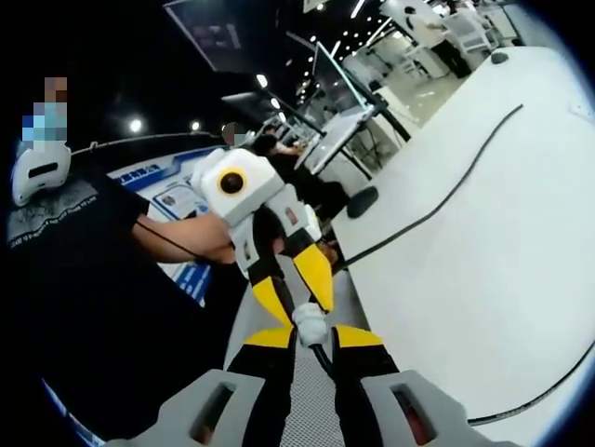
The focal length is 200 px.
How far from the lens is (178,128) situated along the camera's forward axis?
2.542m

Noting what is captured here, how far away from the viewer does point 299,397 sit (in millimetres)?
176

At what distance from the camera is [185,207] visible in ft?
6.475

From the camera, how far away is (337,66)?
38.1 centimetres

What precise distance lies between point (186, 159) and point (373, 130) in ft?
8.968

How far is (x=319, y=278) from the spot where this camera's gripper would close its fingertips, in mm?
34

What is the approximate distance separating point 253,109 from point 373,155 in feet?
5.667

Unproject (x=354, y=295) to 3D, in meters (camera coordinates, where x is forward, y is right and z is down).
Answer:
(0.341, 0.089, 0.117)

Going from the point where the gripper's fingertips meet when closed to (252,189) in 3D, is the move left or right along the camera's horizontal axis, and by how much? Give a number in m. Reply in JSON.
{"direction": "left", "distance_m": 0.050}

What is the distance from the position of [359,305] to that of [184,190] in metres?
2.533

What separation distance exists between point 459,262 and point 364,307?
0.524ft

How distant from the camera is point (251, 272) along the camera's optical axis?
16.5cm

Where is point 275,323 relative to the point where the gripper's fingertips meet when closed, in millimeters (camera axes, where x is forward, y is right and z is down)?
(142, -49, 74)

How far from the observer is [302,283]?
1.091ft

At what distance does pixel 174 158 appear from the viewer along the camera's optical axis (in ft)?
7.672

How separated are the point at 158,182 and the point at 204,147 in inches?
69.17

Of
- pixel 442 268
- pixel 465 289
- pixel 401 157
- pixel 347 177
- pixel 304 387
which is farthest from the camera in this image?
pixel 347 177

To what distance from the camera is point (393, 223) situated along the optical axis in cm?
35.1

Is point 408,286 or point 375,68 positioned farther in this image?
point 375,68

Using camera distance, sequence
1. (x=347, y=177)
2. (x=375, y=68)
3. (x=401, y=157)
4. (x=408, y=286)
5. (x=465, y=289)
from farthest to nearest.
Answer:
(x=375, y=68)
(x=347, y=177)
(x=401, y=157)
(x=408, y=286)
(x=465, y=289)

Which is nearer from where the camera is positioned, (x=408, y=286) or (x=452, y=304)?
(x=452, y=304)

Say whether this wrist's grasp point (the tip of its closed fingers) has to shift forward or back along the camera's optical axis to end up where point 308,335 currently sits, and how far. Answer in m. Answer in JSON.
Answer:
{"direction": "back", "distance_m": 0.019}

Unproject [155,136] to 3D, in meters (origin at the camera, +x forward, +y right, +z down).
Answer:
(2.034, -2.245, -1.418)

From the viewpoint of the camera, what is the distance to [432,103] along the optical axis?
205.3cm

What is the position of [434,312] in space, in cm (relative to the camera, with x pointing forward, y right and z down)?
(18.4, 15.3, 9.6)

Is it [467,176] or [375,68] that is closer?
[467,176]

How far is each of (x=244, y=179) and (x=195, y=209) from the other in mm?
2327
